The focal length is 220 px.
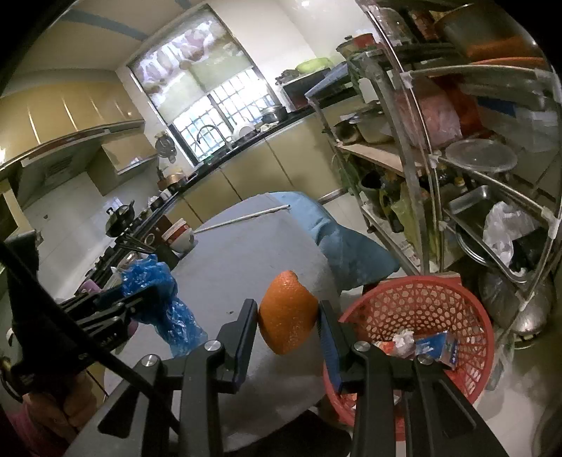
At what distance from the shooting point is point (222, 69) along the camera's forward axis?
1.579 metres

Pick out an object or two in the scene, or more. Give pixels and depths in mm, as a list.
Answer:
- dimpled orange citrus peel (288, 313): 102 mm
- red perforated plastic basket (413, 301): 306 mm

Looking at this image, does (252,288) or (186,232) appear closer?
(252,288)

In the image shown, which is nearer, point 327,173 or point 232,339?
point 232,339

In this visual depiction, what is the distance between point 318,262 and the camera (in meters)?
0.349

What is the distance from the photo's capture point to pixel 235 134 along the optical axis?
1.552 m

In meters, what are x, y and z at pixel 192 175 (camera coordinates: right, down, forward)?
(-0.977, -0.766, 2.057)

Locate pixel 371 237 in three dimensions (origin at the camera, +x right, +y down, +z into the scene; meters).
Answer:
(0.508, -0.059, 1.188)

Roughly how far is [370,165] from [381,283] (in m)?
1.015

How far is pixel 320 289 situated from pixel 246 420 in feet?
0.753

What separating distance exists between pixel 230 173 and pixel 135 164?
963 millimetres

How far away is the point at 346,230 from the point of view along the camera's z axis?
1.626 ft

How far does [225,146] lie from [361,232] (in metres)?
1.662

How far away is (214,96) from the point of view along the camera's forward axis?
182.1cm

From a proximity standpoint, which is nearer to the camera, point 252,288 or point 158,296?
point 158,296

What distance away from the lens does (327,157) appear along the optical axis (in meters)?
1.585

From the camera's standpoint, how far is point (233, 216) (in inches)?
30.96

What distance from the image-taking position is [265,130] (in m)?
1.494
